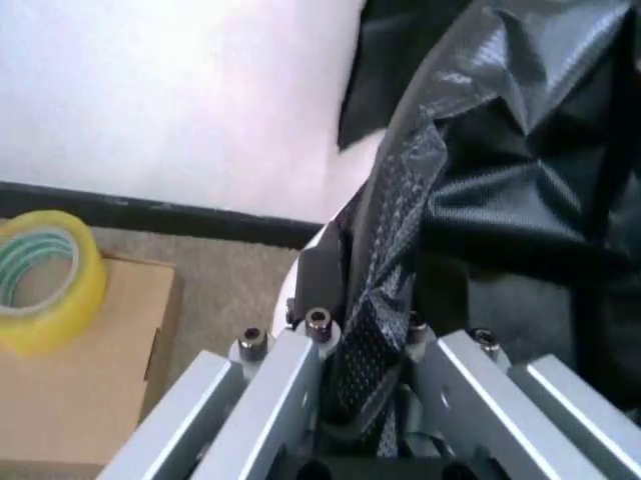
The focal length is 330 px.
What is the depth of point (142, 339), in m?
0.382
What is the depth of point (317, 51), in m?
0.347
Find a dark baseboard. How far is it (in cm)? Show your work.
Pixel: (98, 210)
Edge pixels: (157, 232), (160, 203)
Size in the image = √((160 − 157)² + (232 − 203)²) = 29 px
Actual size ≈ 4.3 cm
Depth = focal length × actual size ÷ size in the image = 330 × 4.3 ÷ 29 = 48.9 cm
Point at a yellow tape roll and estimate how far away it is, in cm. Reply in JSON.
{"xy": [36, 237], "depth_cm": 36.3}
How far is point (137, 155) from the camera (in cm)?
42.3
